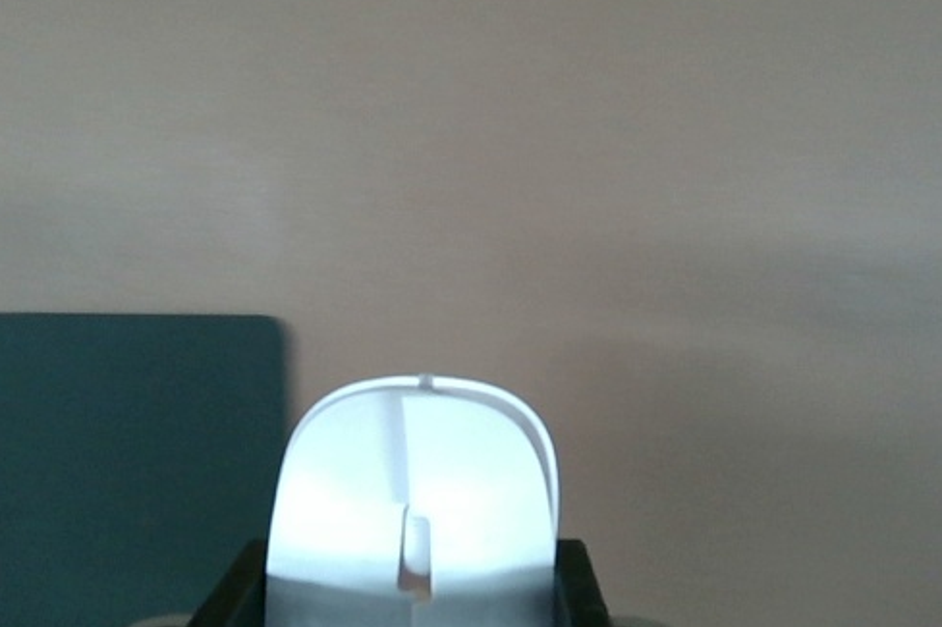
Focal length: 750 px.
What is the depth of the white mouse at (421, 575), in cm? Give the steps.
Physical span ≈ 5.2 cm
Edges: (266, 573), (550, 577)
Span in the image = √((550 - 266)² + (577 - 573)²) = 284 px
Distance = focal length × physical span / span in the image = 750 × 5.2 / 284 = 13.7 cm
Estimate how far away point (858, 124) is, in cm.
28.6
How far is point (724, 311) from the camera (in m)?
0.295
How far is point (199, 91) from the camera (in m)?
0.297
